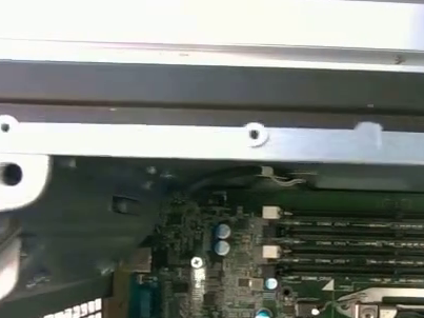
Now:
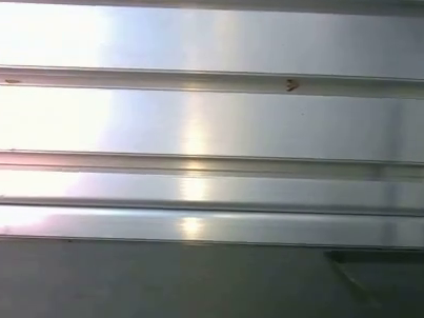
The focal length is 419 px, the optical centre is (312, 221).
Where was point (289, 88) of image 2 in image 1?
[393, 61]
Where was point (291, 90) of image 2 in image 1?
[395, 62]
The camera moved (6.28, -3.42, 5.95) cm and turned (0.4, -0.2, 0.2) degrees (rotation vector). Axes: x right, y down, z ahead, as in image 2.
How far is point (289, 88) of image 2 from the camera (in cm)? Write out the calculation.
Match in image 1: (393, 61)
Lens distortion: small
Corrected for the turn = (393, 61) rotated by (-0.4, 0.2, -0.2) degrees = (394, 64)
Parallax in x = 394 - 289 = 105 px
Pixels from centre = 394 - 312 = 82 px
Depth = (focal length * move right - pixels from centre * move ahead) / parallax = (419 * 6.28 - 82 * 5.95) / 105 = (2631.32 - 487.9) / 105 = 2143.42 / 105 = 20.4 cm
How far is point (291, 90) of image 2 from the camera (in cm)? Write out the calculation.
Match in image 1: (395, 62)
Lens distortion: small
Corrected for the turn = (395, 62) rotated by (-0.4, 0.2, -0.2) degrees = (396, 65)
Parallax in x = 396 - 291 = 105 px
Pixels from centre = 396 - 312 = 84 px
Depth = (focal length * move right - pixels from centre * move ahead) / parallax = (419 * 6.28 - 84 * 5.95) / 105 = (2631.32 - 499.8) / 105 = 2131.52 / 105 = 20.3 cm
